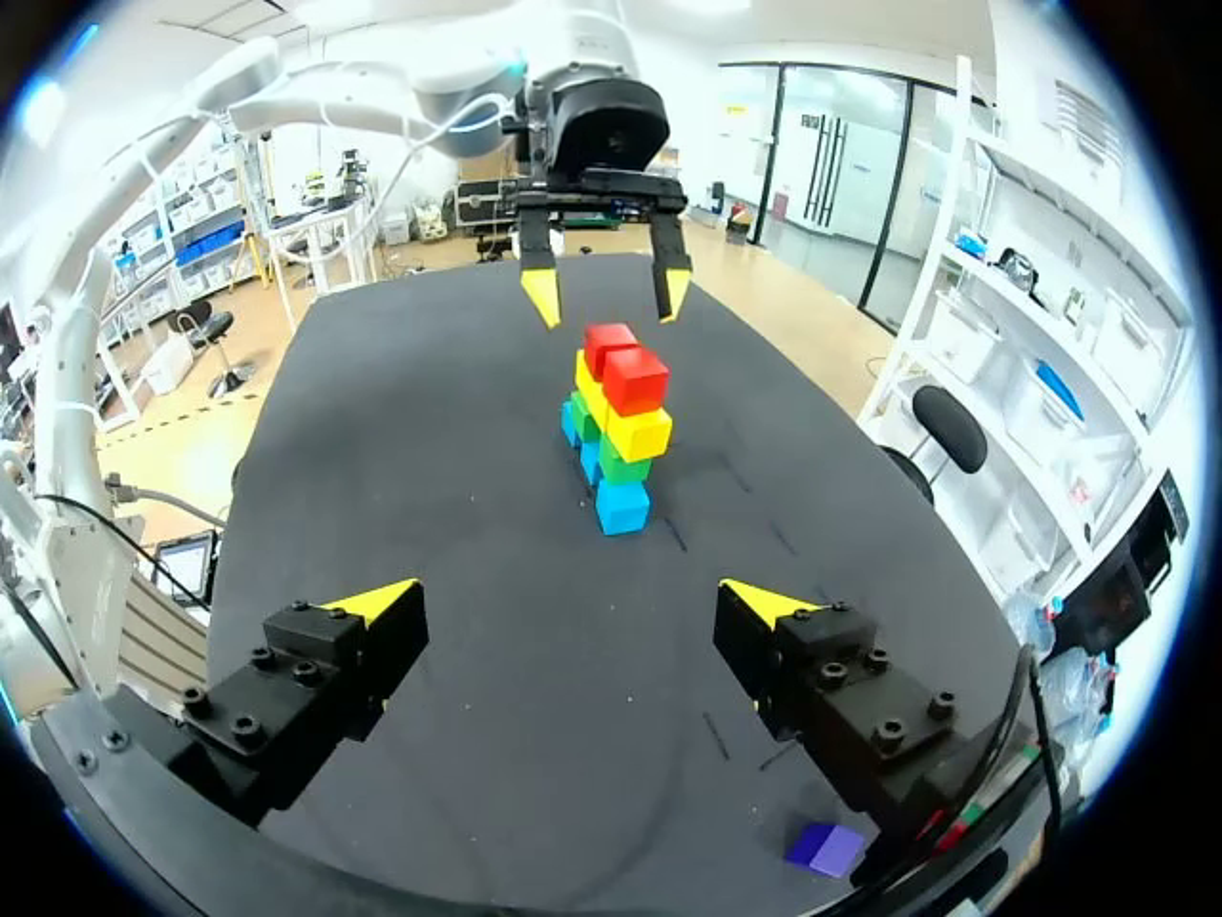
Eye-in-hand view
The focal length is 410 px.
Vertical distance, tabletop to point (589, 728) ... 0.0 cm
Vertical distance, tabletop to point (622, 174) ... 22.1 cm
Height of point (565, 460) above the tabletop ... 0.0 cm
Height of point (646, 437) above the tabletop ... 7.9 cm
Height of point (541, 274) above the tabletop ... 15.7 cm
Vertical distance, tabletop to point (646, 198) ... 20.5 cm
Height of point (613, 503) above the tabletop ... 2.9 cm
